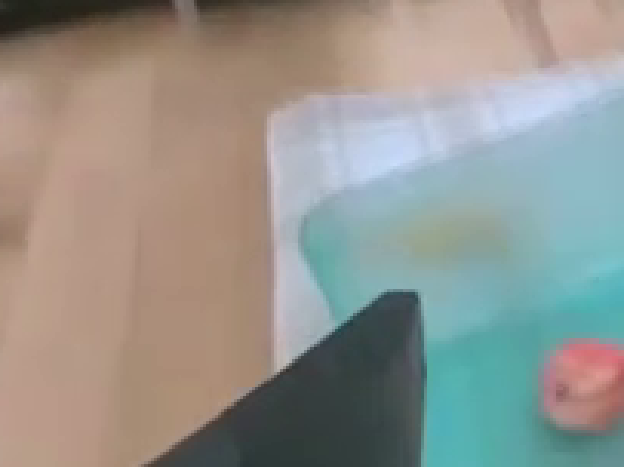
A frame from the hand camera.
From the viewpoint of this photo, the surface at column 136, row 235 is 44 cm away.
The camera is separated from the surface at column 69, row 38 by 59 cm.
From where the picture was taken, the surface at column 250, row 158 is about 46 cm away.
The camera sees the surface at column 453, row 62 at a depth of 49 cm.
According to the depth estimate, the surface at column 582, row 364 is 30 cm from the camera.
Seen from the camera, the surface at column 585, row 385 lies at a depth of 29 cm.
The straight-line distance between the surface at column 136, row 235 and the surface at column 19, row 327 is 6 cm.
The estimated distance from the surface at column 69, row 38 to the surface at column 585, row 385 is 40 cm.
